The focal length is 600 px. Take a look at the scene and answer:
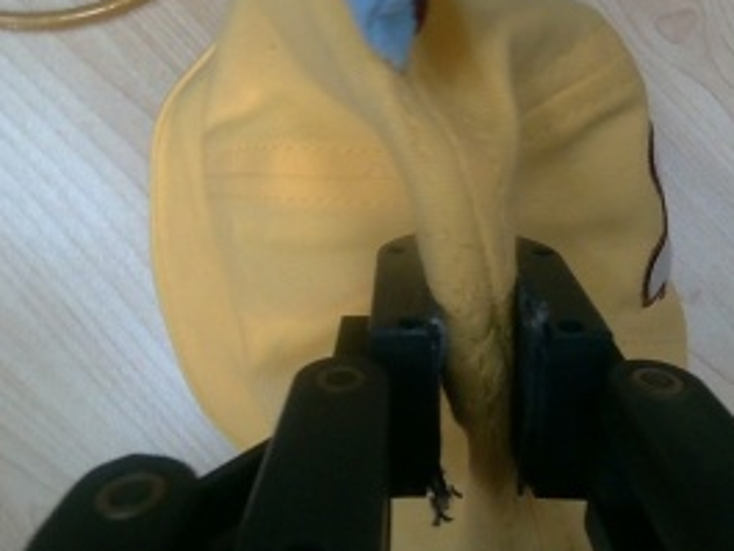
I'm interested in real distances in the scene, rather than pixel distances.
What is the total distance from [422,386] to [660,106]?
17.8 centimetres

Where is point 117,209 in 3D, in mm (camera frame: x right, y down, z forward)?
(-85, -23, 211)

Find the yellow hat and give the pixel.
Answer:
(372, 206)

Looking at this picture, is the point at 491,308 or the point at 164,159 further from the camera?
the point at 164,159

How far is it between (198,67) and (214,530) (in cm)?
17.3

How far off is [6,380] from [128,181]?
0.08m

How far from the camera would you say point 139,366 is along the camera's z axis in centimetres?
21.6

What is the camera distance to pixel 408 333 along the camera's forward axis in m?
0.08

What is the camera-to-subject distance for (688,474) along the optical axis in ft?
0.18

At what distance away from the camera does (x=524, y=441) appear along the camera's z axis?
0.08 metres

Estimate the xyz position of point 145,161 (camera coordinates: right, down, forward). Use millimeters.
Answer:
(-75, -39, 209)

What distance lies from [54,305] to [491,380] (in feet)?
0.58

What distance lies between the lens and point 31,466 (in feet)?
0.72

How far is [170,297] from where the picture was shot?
0.681ft

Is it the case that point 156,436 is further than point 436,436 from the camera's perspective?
Yes

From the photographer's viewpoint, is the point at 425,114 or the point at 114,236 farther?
the point at 114,236

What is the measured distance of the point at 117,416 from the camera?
21.8cm

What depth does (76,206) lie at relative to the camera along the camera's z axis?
21.1 centimetres
